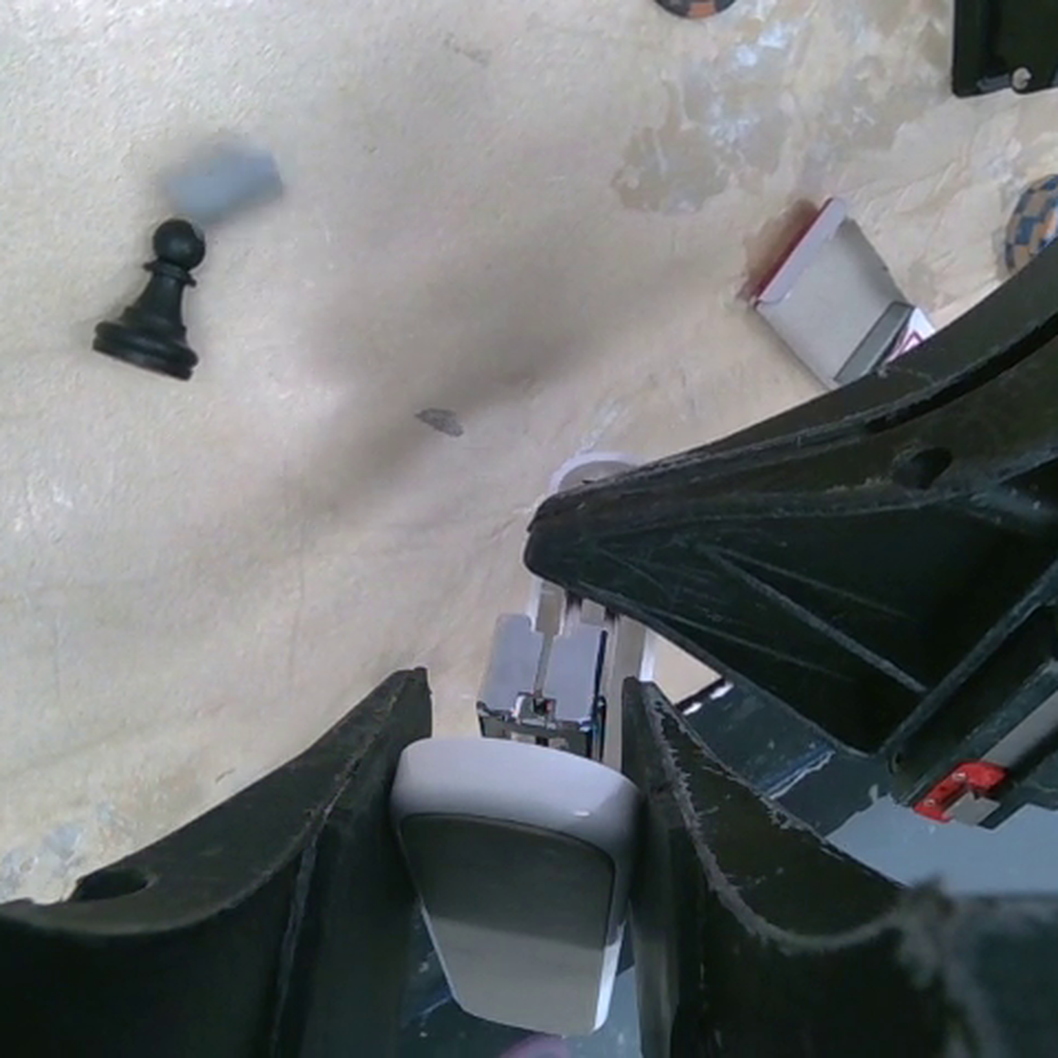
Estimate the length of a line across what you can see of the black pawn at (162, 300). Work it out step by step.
Real span ≈ 3.2 cm
Edges: (139, 364), (190, 225)
Span in the image = √((190 − 139)² + (364 − 225)²) = 148 px
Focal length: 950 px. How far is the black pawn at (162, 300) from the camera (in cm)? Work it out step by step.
Distance from the camera = focal length × real span / span in the image = 950 × 3.2 / 148 = 20.5 cm
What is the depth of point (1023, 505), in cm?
13.8
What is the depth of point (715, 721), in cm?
36.0
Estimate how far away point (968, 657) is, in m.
0.154
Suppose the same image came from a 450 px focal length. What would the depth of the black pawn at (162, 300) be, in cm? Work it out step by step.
Distance from the camera = focal length × real span / span in the image = 450 × 3.2 / 148 = 9.7 cm
